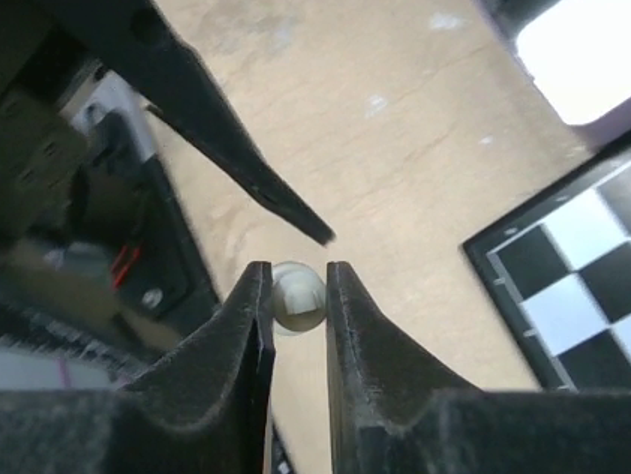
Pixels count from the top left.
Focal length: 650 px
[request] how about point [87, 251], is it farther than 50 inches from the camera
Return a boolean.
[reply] false
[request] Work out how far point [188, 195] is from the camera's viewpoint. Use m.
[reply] 0.530 metres from the camera.
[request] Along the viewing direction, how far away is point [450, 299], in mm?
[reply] The depth is 391 millimetres.
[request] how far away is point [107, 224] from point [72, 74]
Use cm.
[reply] I get 35.6 centimetres.
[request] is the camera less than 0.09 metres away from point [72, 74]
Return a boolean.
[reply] false
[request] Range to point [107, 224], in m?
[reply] Looks like 0.516 metres.
